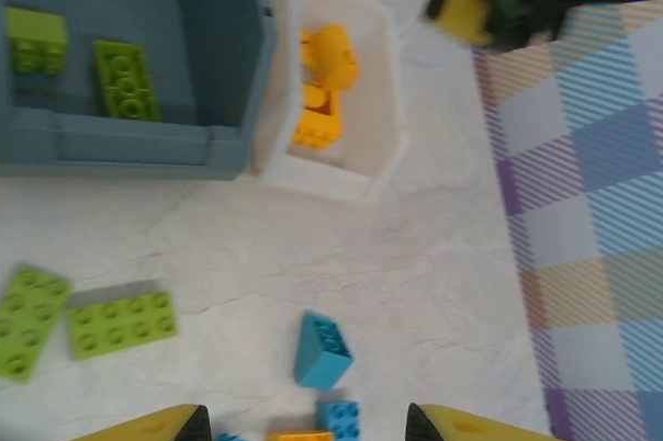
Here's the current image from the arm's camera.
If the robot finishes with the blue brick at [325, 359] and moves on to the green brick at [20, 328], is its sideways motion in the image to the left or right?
left

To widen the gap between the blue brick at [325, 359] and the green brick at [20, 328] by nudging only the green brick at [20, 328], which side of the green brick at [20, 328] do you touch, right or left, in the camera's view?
right

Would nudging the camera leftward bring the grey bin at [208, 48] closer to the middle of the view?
yes

